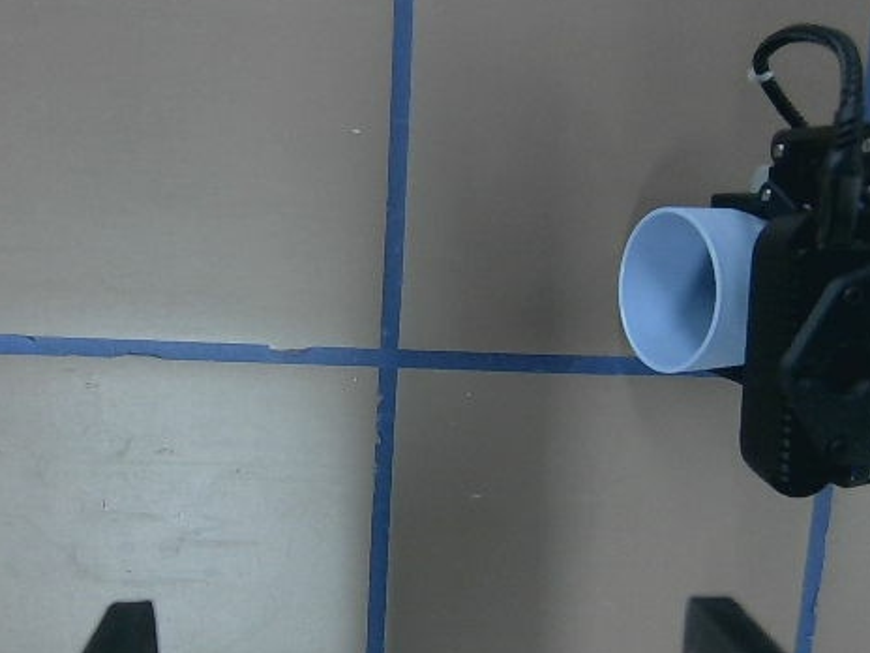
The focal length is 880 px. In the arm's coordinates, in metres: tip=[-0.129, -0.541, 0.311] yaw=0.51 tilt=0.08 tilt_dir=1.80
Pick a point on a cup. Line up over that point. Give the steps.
Cup: pixel (687, 289)
Where the gripper would land: (379, 400)
Offset right in the picture ~ 0.148 m
Offset up in the picture ~ 0.054 m
Picture right, in the arm's axes = (cos(yaw), sin(yaw)) = (cos(0.51), sin(0.51)) = (0.873, 0.488)
Picture up, in the arm's axes = (-sin(yaw), cos(yaw)) = (-0.488, 0.873)
Move = offset right * picture right + offset up * picture up = 0.148 * (0.873, 0.488) + 0.054 * (-0.488, 0.873) = (0.103, 0.119) m
Target = tip + move = (-0.129, -0.541) + (0.103, 0.119) = (-0.026, -0.422) m
Distance to move = sqrt(0.103**2 + 0.119**2) = 0.157 m
Lined up before moving (within 0.02 m)? 0.157 >= 0.02, so no
